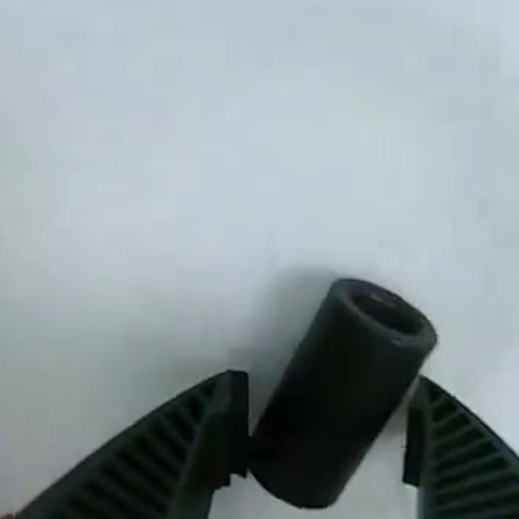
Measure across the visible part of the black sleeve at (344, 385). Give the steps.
Real size ≈ 4.1 cm
Edge pixels: (282, 499), (394, 295)
Size in the image = sqrt((394 - 282)^2 + (499 - 295)^2) = 233 px
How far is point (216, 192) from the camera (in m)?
0.110
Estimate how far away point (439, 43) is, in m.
0.099
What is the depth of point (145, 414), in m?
0.127
